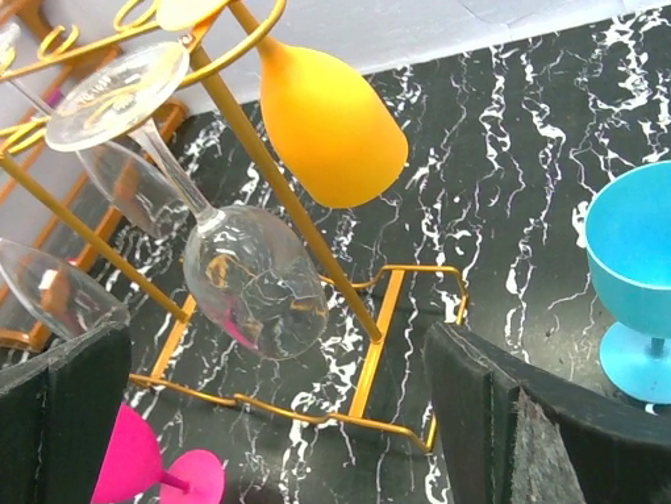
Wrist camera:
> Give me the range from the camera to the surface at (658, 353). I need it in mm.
The depth is 386 mm.
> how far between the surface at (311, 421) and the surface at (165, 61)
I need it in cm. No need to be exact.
Around 34 cm, point to point.
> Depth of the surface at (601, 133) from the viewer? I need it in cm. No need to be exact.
About 53 cm from the camera.
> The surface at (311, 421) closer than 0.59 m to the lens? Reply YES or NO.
YES
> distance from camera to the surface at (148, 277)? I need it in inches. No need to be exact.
Looks like 28 in.
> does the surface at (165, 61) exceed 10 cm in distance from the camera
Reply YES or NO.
YES
